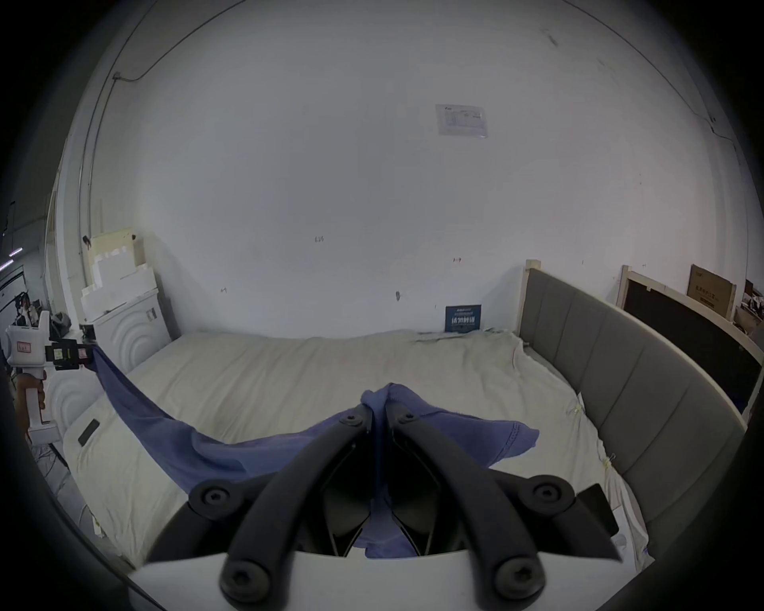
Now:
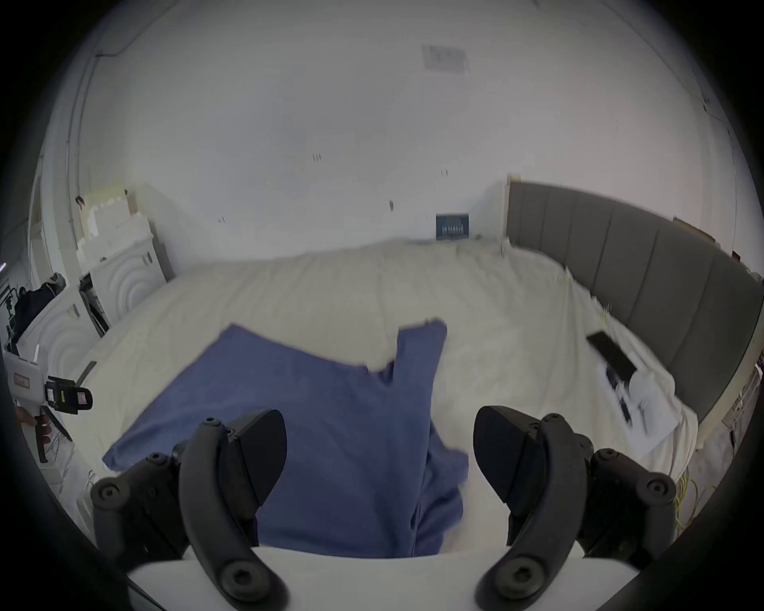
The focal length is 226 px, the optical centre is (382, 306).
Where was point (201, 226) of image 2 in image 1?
[204, 290]
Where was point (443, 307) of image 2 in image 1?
hidden
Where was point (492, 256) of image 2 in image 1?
[501, 371]
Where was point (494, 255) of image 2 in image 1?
[504, 370]
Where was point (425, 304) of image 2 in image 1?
hidden
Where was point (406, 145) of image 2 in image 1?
[416, 227]
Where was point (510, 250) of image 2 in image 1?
[522, 360]
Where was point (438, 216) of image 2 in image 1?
[448, 307]
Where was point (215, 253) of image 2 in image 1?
[218, 320]
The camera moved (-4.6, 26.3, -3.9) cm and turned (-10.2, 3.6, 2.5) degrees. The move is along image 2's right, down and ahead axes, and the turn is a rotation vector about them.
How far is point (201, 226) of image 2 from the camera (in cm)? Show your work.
Match in image 1: (204, 290)
Lens distortion: too large to triangulate
Depth ≈ 105.6 cm
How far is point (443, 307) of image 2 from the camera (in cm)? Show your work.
Match in image 1: hidden, so can't triangulate
Depth ≈ 53.2 cm
